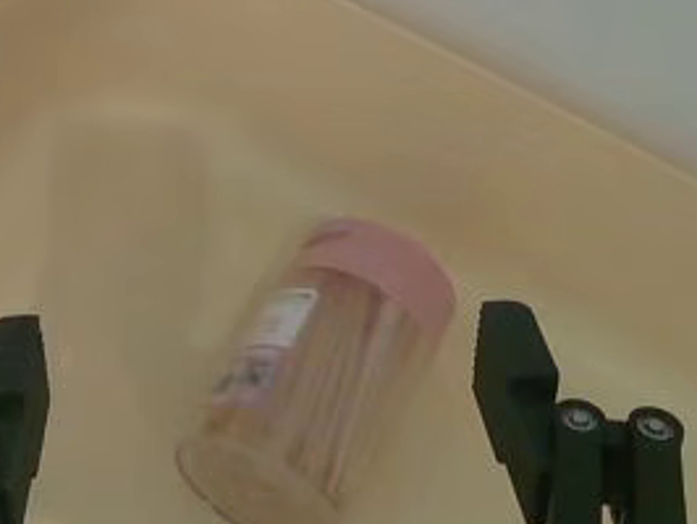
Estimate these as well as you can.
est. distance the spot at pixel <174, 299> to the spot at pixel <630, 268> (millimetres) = 138
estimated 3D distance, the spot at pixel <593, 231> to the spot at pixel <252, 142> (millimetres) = 111
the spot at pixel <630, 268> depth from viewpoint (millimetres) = 327
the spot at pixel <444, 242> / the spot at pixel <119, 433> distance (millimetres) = 122
